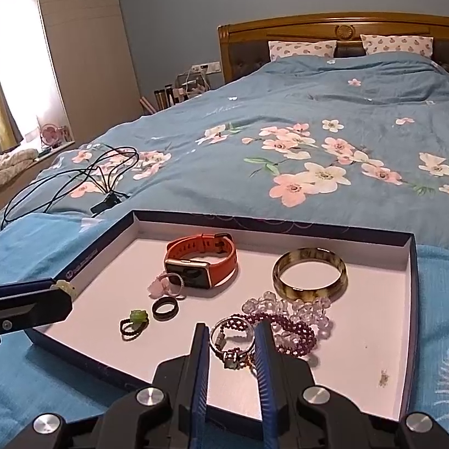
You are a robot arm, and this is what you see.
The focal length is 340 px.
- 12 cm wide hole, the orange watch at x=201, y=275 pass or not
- yes
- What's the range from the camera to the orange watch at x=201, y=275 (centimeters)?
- Its depth is about 28.1 cm.
